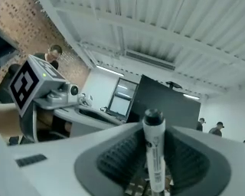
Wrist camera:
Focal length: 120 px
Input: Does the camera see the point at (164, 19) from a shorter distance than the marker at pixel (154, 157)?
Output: no
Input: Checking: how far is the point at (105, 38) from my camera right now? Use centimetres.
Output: about 314.3 cm
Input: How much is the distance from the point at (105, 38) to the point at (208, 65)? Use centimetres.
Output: about 303.8 cm
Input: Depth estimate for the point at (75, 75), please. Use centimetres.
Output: about 468.0 cm
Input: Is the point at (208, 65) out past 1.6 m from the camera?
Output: yes
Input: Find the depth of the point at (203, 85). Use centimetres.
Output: about 334.3 cm
